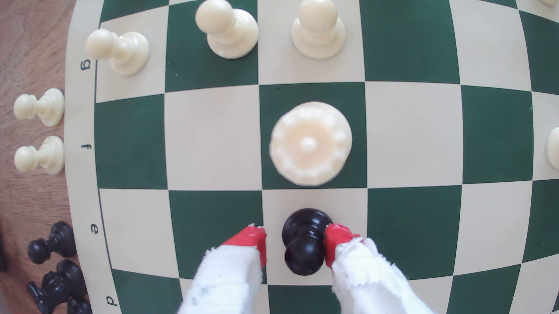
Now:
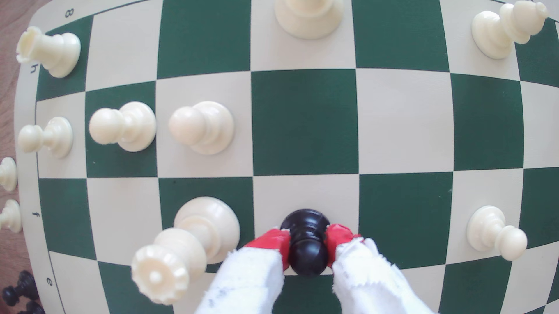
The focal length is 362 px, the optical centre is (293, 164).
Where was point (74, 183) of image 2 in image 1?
[145, 102]
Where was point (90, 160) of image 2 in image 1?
[172, 73]
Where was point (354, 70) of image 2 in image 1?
out of view
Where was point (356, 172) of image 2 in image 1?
[458, 81]
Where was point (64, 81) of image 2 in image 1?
out of view
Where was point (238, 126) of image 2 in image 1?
[348, 33]
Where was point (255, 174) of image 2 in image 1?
[367, 79]
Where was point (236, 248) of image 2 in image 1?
[345, 158]
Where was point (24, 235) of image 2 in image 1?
[65, 176]
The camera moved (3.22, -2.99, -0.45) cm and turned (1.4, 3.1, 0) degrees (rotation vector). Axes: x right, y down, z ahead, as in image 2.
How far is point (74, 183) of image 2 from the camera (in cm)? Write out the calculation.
In image 1: (145, 102)
Lens distortion: too large to triangulate
Depth ≈ 12.9 cm
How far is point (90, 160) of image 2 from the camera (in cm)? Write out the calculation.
In image 1: (172, 73)
Lens distortion: too large to triangulate
Depth ≈ 12.8 cm
